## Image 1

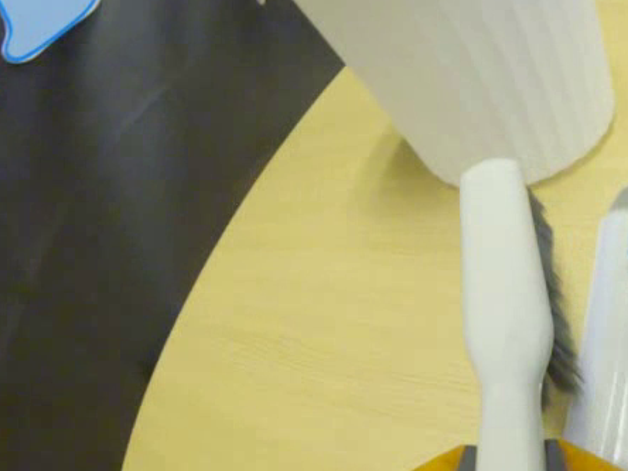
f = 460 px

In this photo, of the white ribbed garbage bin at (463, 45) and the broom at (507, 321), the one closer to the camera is the broom.
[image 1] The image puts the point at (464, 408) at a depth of 235 mm.
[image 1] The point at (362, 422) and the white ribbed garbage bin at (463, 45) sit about 265 mm from each other.
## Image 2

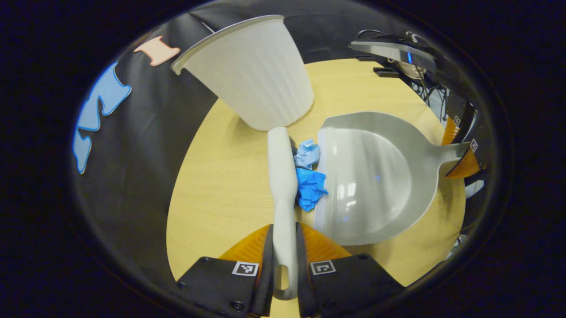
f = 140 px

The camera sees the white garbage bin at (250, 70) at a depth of 140 mm.
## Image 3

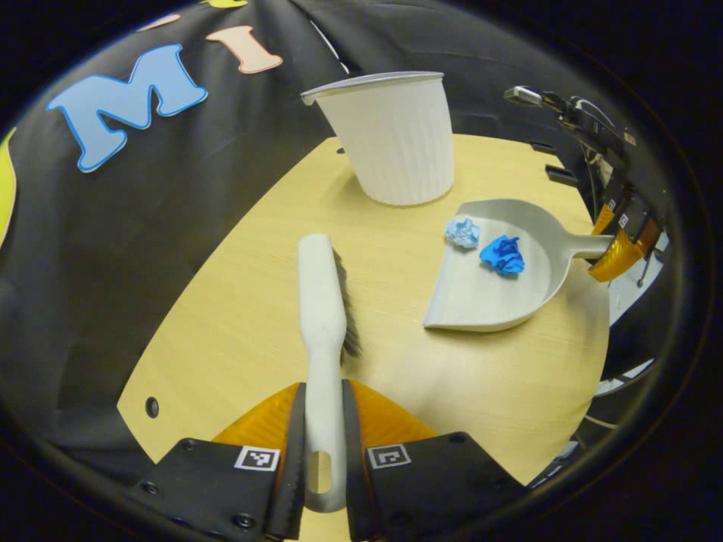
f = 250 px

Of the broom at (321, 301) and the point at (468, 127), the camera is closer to the broom at (321, 301).
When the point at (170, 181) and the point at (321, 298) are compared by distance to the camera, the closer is the point at (321, 298).
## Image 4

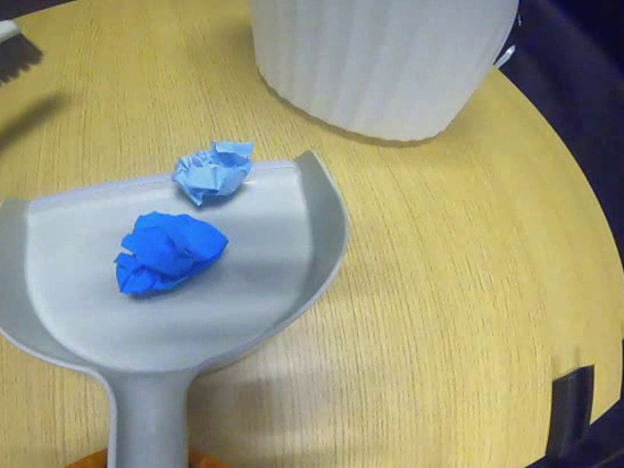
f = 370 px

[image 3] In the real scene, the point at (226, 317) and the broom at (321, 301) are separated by 236 mm, point to point.
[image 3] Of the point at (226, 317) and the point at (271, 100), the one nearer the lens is the point at (226, 317).
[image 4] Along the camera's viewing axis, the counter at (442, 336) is 218 mm out.
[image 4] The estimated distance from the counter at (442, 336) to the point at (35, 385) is 257 mm.
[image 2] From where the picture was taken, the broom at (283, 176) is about 151 mm away.
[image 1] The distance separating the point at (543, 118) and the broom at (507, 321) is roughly 186 mm.
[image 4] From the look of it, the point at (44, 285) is 169 mm from the camera.
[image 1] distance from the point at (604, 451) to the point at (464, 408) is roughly 87 mm
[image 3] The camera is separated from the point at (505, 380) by 201 mm.
